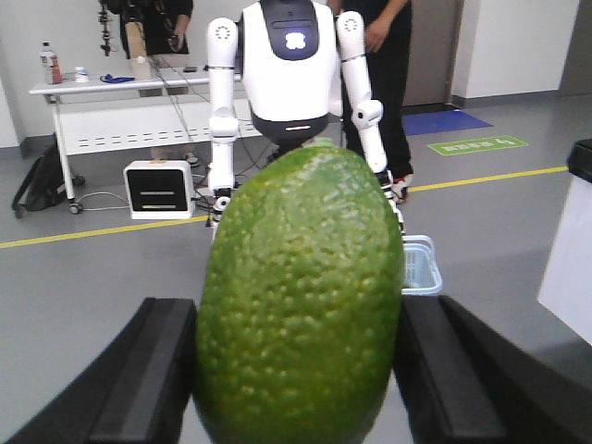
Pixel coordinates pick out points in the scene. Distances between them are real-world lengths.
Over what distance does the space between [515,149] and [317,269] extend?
13.419ft

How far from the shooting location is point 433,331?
0.100m

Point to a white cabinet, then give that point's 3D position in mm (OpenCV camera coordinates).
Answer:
[566, 268], at (757, 174, 1286)

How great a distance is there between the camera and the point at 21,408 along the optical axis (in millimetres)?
1584

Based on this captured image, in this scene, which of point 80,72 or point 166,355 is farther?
point 80,72

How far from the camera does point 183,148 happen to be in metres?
3.697

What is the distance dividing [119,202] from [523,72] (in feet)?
13.930

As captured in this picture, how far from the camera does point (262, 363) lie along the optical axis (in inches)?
3.91

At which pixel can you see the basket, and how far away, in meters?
(421, 268), 1.847 meters

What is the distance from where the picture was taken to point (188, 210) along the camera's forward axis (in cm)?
285.8

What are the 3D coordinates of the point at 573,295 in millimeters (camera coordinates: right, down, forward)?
(767, 245, 1268)

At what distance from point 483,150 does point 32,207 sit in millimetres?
3368

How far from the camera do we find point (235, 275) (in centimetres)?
10.7

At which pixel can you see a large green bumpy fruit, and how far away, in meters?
(301, 306), 0.100 meters

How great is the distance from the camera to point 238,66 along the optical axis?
5.356ft

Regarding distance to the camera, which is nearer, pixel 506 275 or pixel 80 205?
pixel 506 275

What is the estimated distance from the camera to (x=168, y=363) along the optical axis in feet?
0.307

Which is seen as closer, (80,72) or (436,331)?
(436,331)

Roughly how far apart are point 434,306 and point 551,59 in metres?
5.714

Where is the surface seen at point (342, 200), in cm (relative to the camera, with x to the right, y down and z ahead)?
(1.2, -0.2, 11.1)
